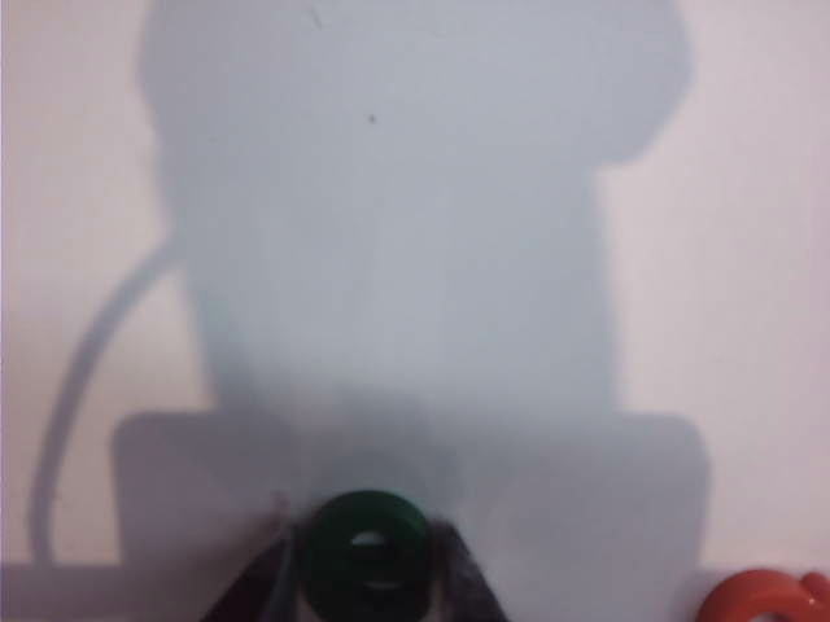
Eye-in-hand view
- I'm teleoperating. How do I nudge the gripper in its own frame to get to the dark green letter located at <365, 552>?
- 0.0 cm left, then 0.1 cm down, then 0.2 cm back
